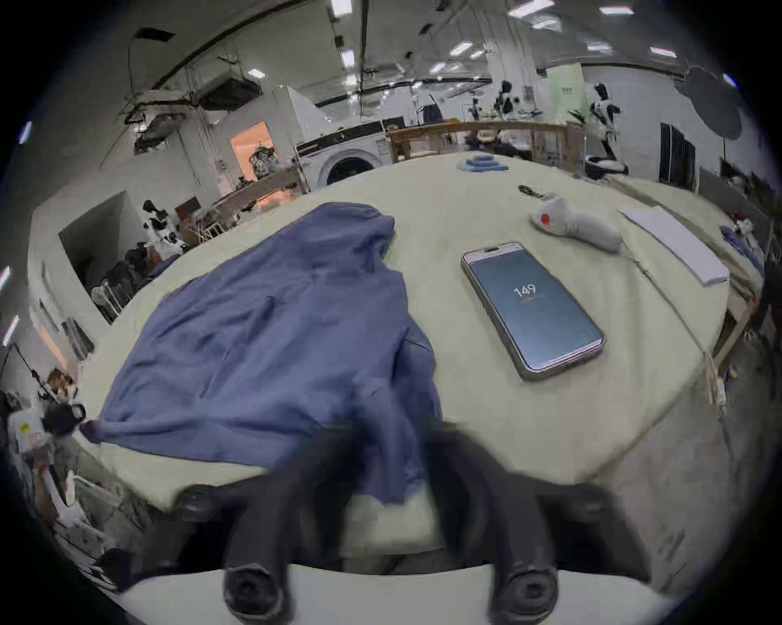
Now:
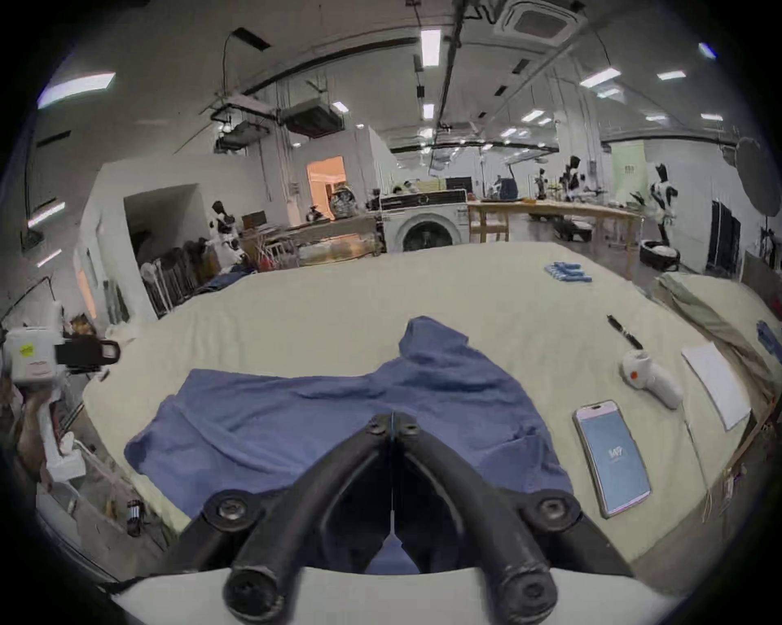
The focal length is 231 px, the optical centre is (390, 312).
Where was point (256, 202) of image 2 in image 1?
[186, 191]
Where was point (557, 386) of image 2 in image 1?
[447, 242]
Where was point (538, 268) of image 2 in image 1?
[451, 167]
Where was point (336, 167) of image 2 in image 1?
[260, 133]
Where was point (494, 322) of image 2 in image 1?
[388, 210]
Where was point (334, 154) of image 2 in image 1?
[256, 121]
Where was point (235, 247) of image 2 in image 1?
[173, 240]
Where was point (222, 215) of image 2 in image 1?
[154, 212]
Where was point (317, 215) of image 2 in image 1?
[245, 183]
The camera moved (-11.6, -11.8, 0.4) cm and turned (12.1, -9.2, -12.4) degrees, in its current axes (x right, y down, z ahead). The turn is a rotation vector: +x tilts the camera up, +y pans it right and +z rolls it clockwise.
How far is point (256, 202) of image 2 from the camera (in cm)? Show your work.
Same point in image 1: (186, 191)
Lens distortion: too large to triangulate
Depth: about 518.2 cm
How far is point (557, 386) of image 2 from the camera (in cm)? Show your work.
Same point in image 1: (447, 242)
Lens distortion: too large to triangulate
Depth: about 27.3 cm
